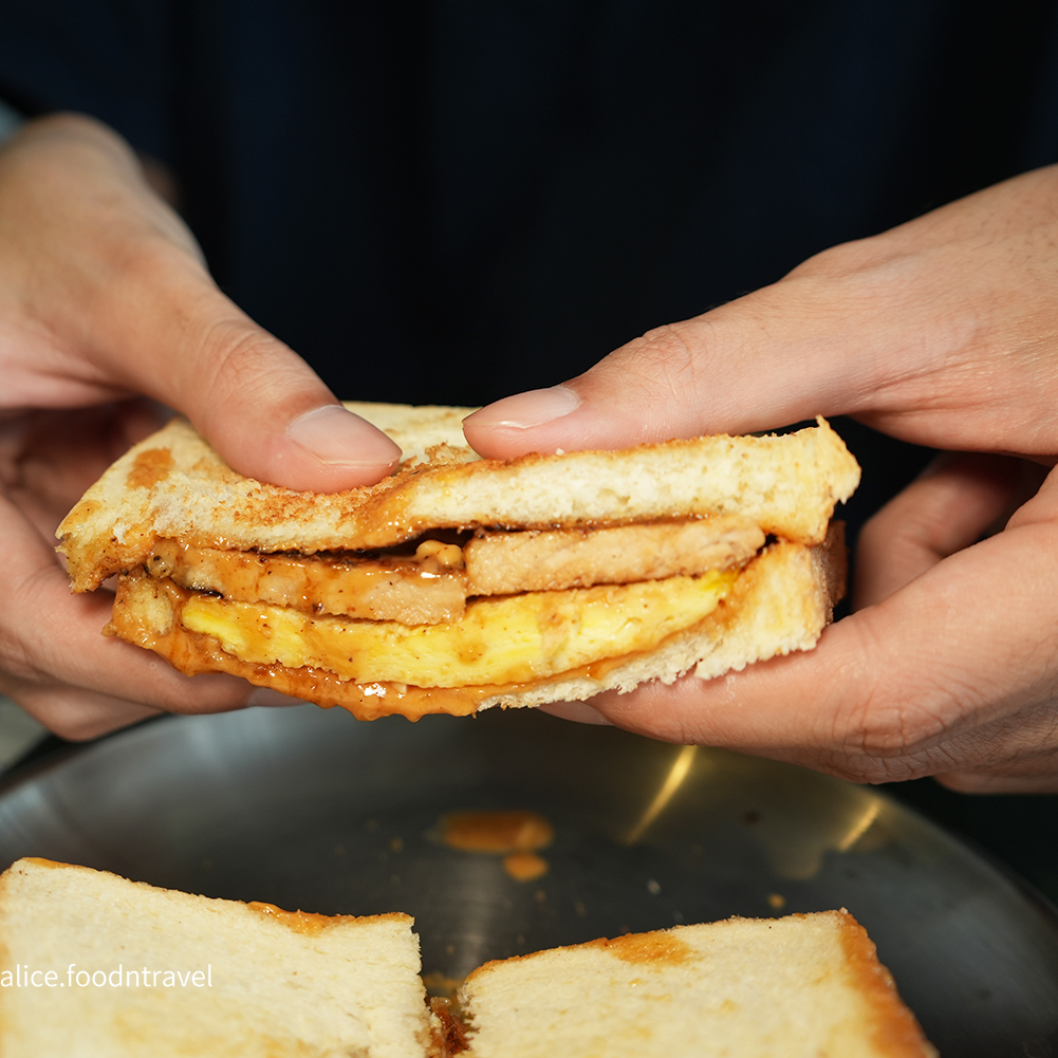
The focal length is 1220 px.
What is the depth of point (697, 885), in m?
0.180
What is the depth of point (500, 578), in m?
0.158
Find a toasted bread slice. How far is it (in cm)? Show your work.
Position in the image: (445, 493)
Endpoints: (63, 524), (857, 474)
Span in the image = √((857 - 63)² + (524 - 474)²) = 796 px
Real span ≈ 10.5 cm
Depth = focal length · real span / span in the image = 1220 · 10.5 / 796 = 16.1 cm
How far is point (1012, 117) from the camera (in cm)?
22.8
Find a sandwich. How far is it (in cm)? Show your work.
Position in the image: (470, 562)
Endpoints: (70, 575), (838, 556)
Span in the image = √((838 - 70)² + (575 - 556)²) = 768 px
Real span ≈ 10.1 cm
Depth = focal length · real span / span in the image = 1220 · 10.1 / 768 = 16.0 cm
